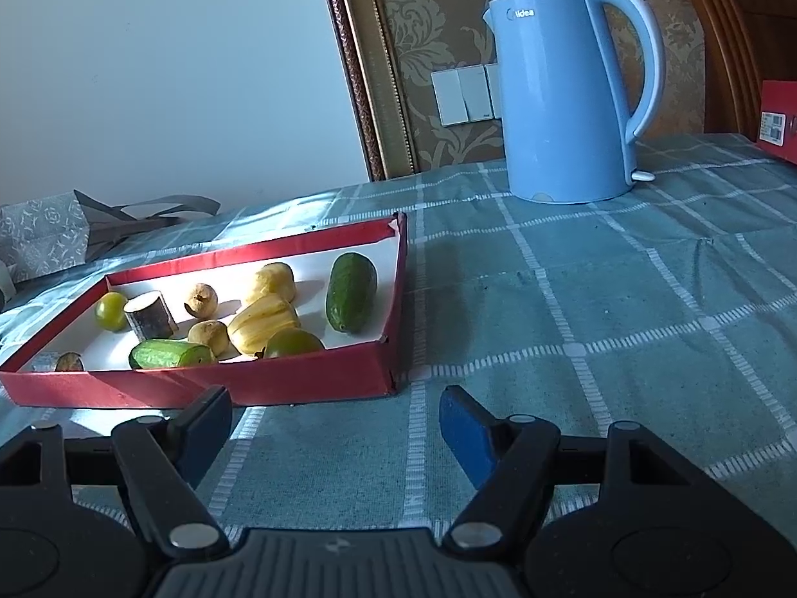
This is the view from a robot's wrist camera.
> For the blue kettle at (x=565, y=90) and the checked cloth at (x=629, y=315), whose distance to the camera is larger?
Probably the blue kettle.
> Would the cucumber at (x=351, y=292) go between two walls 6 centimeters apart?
yes
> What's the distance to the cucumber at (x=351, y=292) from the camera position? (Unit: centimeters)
About 30.4 centimeters.
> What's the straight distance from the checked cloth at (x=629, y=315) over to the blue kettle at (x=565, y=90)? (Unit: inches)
roughly 10.5 inches
